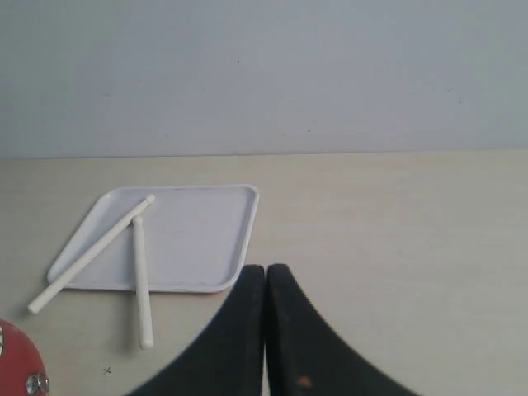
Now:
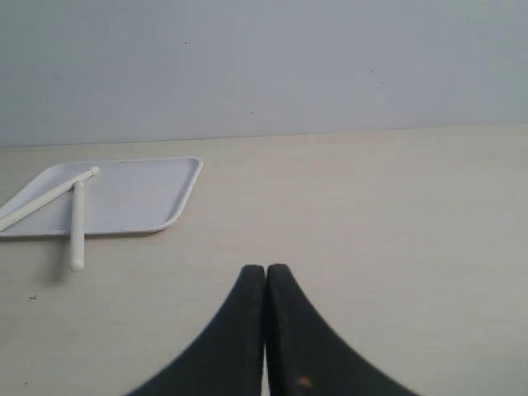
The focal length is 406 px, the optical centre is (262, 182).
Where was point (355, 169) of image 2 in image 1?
[426, 211]
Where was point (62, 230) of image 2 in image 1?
[127, 284]
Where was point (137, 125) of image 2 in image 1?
[188, 141]
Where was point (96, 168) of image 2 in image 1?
[152, 197]
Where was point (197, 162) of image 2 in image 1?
[254, 193]
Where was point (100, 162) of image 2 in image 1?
[155, 187]
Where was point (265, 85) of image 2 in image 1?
[324, 104]
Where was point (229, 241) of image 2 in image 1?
hidden
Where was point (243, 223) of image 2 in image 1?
[308, 285]
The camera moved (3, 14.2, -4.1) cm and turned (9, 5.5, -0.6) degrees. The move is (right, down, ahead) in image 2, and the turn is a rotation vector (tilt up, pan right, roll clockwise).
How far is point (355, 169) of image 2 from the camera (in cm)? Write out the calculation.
Match in image 1: (426, 211)
Lens distortion: small
Corrected for the turn = (426, 211) rotated by (-9, -5.5, 0.6) degrees = (385, 276)
Parallax in y = 276 - 169 = 107 px
Pixels from centre = 276 - 182 = 94 px
Depth = (focal length * move down - pixels from centre * move ahead) / parallax = (406 * 14.2 - 94 * (-4.1)) / 107 = (5765.2 - (-385.4)) / 107 = 6150.6 / 107 = 57.5 cm
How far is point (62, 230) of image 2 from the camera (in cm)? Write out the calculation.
Match in image 1: (127, 284)
Lens distortion: small
Corrected for the turn = (127, 284) rotated by (-9, -5.5, 0.6) degrees = (72, 359)
Parallax in y = 359 - 230 = 129 px
Pixels from centre = 359 - 182 = 177 px
Depth = (focal length * move down - pixels from centre * move ahead) / parallax = (406 * 14.2 - 177 * (-4.1)) / 129 = (5765.2 - (-725.7)) / 129 = 6490.9 / 129 = 50.3 cm
